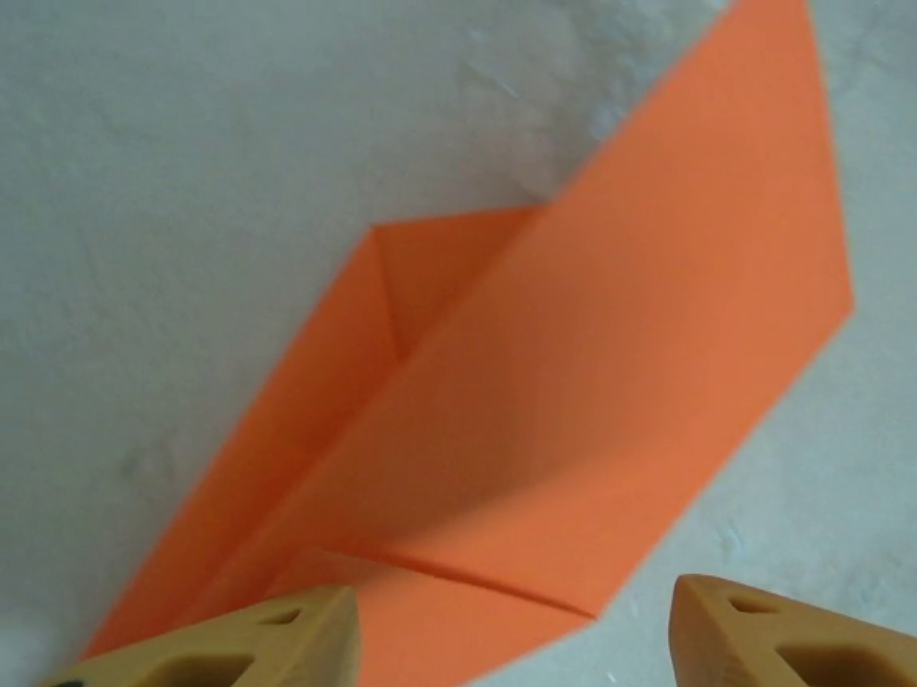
Query: Determine the axial distance between the fingertips and the orange sheet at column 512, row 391. Measure in inches. Number only.
Result: 1.8
Query: what's the in-plane offset to the orange sheet from the tool tip's line
Measure in inches. Number only. Use signs: + is right and up.
Result: [0.0, 0.5]
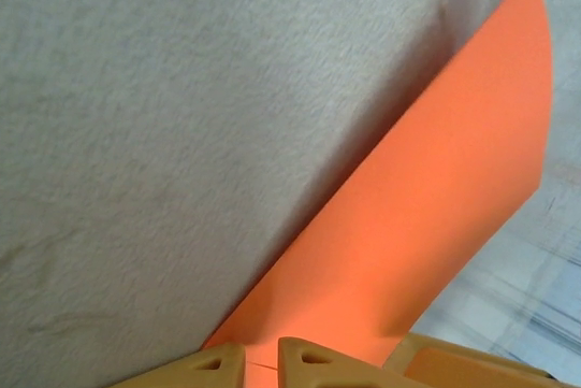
Query: Determine the axial distance between the fingertips and the orange sheet at column 458, row 163. Measure in inches. Number only.
Result: 1.8
Query: what's the in-plane offset to the orange sheet at column 458, row 163 from the tool tip's line
Measure in inches. Number only. Count right and up as positive.
Result: [2.3, 1.1]
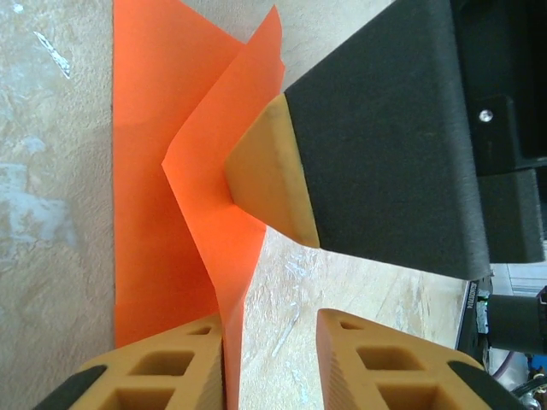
Query: Determine the axial distance between the fingertips and the paper at column 189, row 83. Measure in inches. Number only.
Result: 2.3
Query: what's the in-plane offset to the paper at column 189, row 83 from the tool tip's line
Measure in inches. Number only. Count right and up as positive.
Result: [-1.2, 2.3]
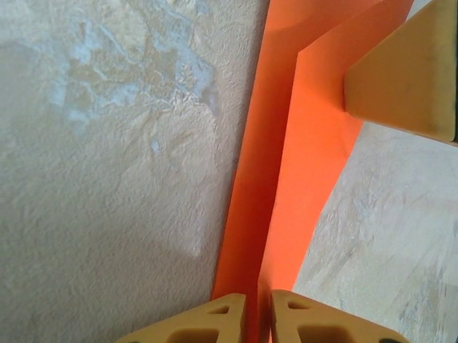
Query: Determine the axial distance between the fingertips and the orange sheet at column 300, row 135. Measure in inches. Number only.
Result: 1.5
Query: what's the in-plane offset to the orange sheet from the tool tip's line
Measure in inches. Number only. Use signs: + is right and up.
Result: [0.6, 1.6]
